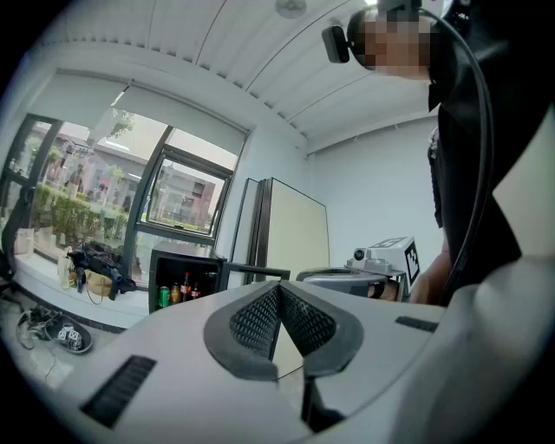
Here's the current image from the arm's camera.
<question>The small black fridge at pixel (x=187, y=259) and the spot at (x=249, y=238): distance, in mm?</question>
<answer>Roughly 706 mm.</answer>
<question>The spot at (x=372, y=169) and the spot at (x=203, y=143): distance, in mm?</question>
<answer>Roughly 2034 mm.</answer>
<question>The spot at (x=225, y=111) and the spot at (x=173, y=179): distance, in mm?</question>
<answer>Roughly 1042 mm.</answer>
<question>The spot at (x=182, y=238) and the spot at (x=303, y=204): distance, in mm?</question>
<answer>Roughly 1377 mm.</answer>
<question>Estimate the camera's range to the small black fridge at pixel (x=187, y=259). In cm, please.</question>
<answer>About 56.9 cm.</answer>
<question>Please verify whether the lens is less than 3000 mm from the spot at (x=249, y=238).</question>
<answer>yep</answer>
